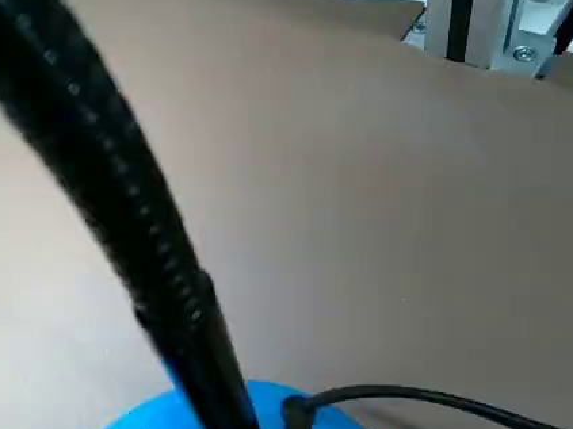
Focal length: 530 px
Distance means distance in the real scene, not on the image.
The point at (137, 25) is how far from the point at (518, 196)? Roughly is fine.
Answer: The real-world distance between the point at (518, 196) and the point at (137, 25) is approximately 28 cm.
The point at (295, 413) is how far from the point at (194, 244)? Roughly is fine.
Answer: The real-world distance between the point at (194, 244) and the point at (295, 413) is approximately 12 cm.
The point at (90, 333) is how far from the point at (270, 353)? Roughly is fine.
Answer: The real-world distance between the point at (270, 353) and the point at (90, 333) is approximately 8 cm.
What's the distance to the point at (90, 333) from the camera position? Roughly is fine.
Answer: Seen from the camera, the point at (90, 333) lies at a depth of 23 cm.
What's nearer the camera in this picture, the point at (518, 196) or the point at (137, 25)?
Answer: The point at (518, 196) and the point at (137, 25) differ in depth, and the closer of them is the point at (518, 196).
